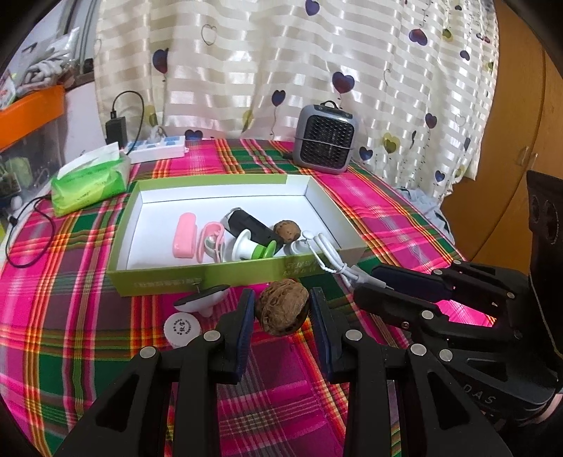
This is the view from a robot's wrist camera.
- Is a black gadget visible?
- yes
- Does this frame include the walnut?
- yes
